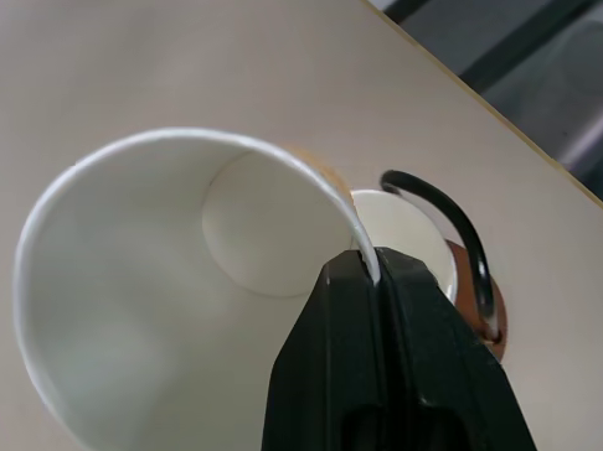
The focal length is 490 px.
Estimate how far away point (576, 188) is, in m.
0.28
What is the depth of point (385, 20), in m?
0.35
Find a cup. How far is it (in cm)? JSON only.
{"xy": [171, 255], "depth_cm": 13.9}
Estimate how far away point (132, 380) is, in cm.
10.6
